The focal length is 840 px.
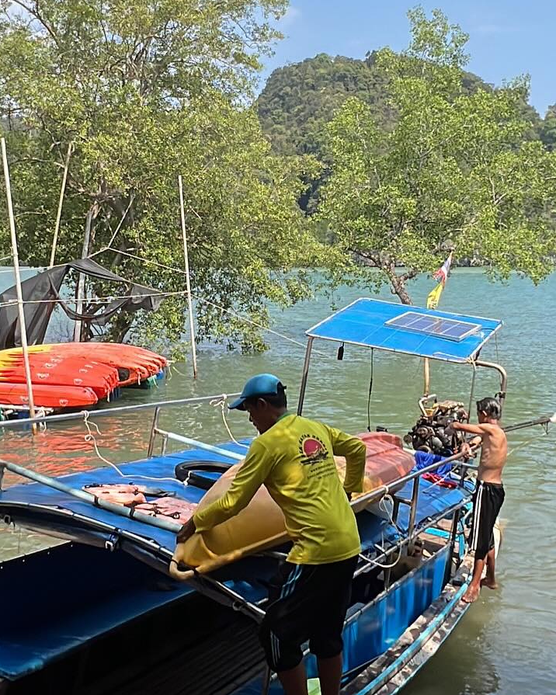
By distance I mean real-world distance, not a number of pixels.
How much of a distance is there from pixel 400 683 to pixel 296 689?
1.51 m

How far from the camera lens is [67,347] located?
66.4 feet

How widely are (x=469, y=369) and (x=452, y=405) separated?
1499cm

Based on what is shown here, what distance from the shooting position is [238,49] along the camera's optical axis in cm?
2630

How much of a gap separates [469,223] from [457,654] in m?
22.0

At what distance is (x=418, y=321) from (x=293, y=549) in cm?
631

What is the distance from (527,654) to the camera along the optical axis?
27.6 feet

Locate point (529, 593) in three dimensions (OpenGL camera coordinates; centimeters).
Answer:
(287, -281, -989)

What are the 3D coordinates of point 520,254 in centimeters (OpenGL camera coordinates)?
(782, 303, -2771)

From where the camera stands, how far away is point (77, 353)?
1980cm

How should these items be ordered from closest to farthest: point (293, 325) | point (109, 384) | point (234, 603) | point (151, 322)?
point (234, 603) → point (109, 384) → point (151, 322) → point (293, 325)

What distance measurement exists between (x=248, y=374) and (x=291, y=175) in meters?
7.70

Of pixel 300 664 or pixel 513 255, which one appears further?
pixel 513 255

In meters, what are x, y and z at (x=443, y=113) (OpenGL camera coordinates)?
(5.61, 8.00, -29.04)

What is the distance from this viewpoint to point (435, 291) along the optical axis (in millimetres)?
15247

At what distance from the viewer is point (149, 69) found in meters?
25.2

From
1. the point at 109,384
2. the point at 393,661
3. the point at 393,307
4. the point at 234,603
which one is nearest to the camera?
the point at 234,603

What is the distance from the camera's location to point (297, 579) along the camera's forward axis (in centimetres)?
500

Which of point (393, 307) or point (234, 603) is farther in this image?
point (393, 307)

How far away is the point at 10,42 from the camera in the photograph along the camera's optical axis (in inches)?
919

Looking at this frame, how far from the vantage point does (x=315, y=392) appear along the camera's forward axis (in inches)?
930

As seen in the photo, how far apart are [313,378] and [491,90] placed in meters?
16.8

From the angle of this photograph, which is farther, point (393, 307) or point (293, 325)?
point (293, 325)
